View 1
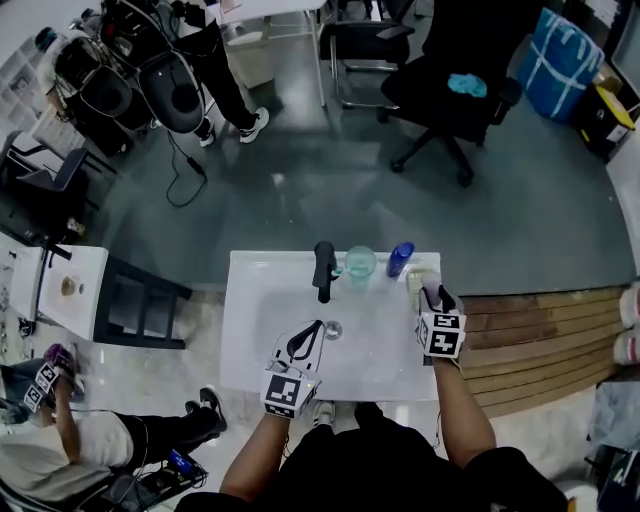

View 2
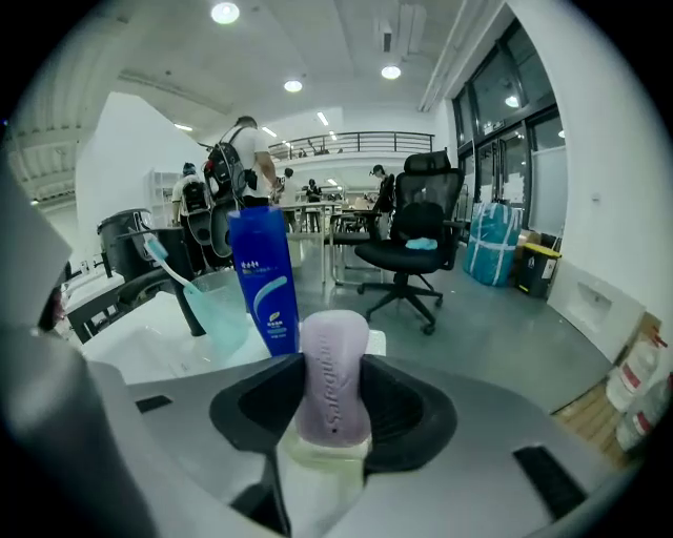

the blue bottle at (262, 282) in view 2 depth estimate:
6 in
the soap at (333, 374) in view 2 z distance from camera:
3 in
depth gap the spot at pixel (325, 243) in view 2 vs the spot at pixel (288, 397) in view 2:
51 in
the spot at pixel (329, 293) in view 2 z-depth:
52 in
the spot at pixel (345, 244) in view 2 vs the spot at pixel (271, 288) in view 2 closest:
The spot at pixel (271, 288) in view 2
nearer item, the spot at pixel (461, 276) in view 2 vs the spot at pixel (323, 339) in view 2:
The spot at pixel (323, 339) in view 2
